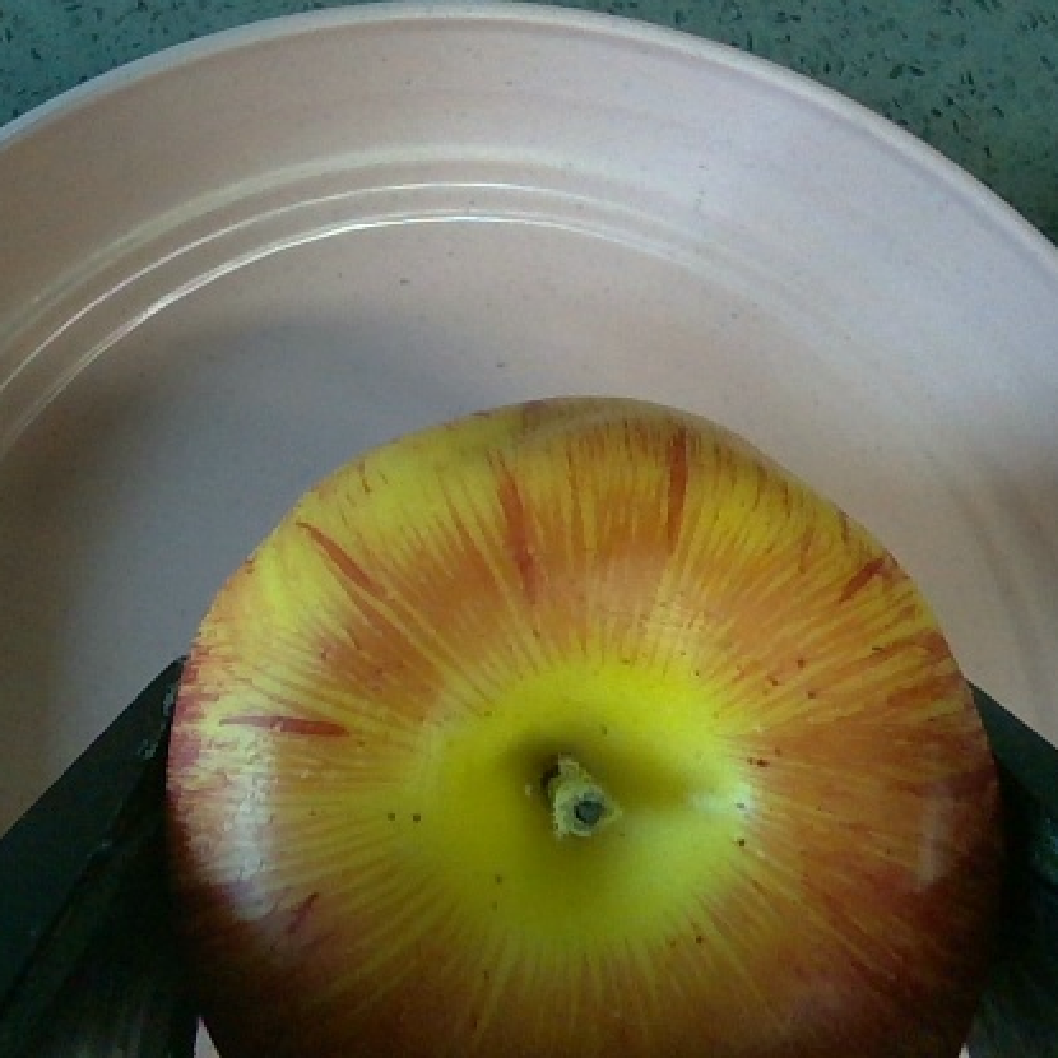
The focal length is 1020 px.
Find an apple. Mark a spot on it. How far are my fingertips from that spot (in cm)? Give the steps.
Where the fingertips would meet: at (532, 674), depth ~ 10.2 cm
Apple: at (582, 745), depth ~ 7.1 cm
Forward = object depth - fingertip depth = 7.1 - 10.2 = -3.1 cm
Right of the fingertips ~ 0.1 cm
Down from the fingertips ~ -0.1 cm
Distance = sqrt(forward**2 + right**2 + down**2) = sqrt((-3.1)**2 + 0.1**2 + (-0.1)**2) = 3.1 cm
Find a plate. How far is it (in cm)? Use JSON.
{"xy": [286, 243], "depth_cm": 14.4}
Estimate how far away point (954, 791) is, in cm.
7.1
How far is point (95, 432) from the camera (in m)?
0.14
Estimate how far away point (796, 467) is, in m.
0.15
